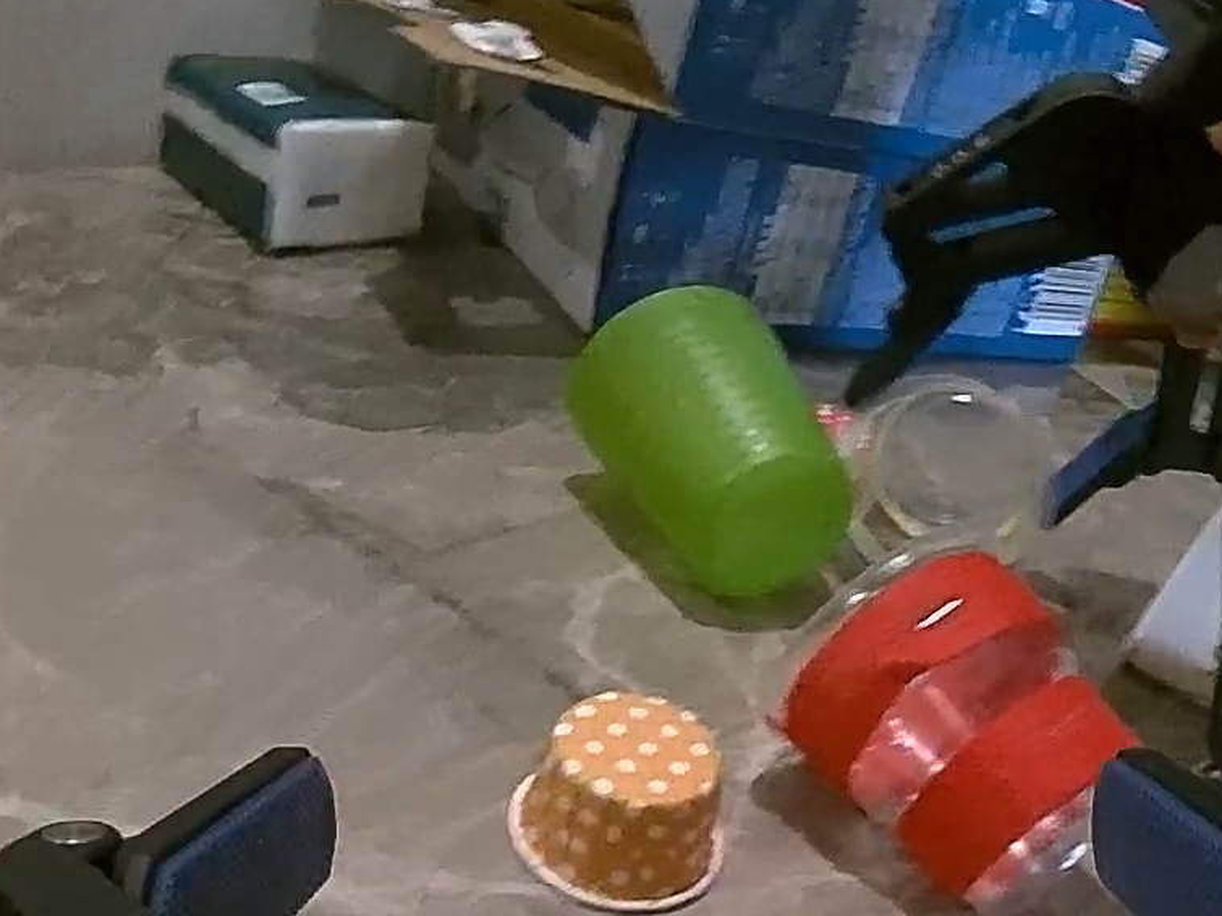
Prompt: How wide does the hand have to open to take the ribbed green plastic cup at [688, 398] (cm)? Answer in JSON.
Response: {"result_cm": 6.2}

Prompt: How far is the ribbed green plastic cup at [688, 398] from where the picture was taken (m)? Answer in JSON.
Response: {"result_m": 0.360}

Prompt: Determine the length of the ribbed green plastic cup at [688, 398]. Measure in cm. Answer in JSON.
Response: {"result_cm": 9.9}

